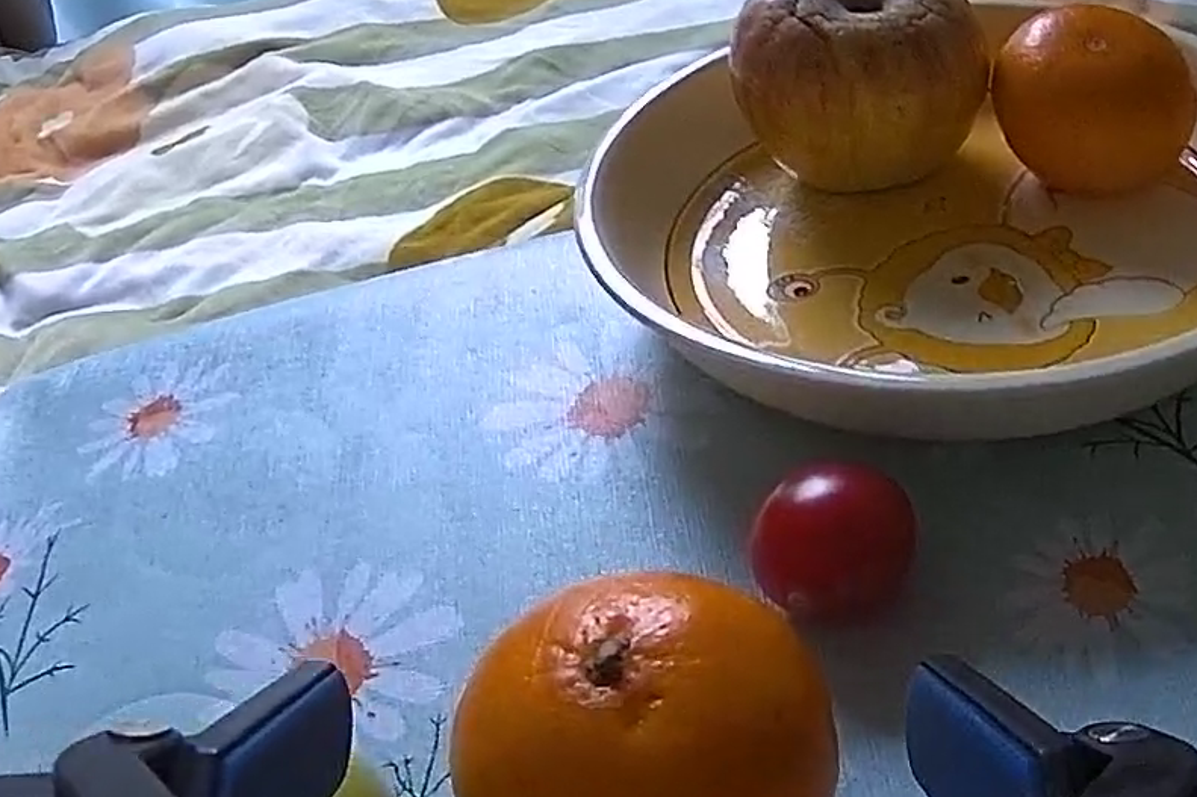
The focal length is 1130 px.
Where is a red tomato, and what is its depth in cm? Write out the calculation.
Location: (836, 533)
Endpoints: (749, 540), (914, 540)
Apparent size = 914 − 749 = 165 px
Actual size ≈ 3.2 cm
Depth = focal length × actual size ÷ apparent size = 1130 × 3.2 ÷ 165 = 21.9 cm
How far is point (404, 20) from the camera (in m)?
1.044
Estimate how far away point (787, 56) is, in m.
0.281
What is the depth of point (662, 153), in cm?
32.7
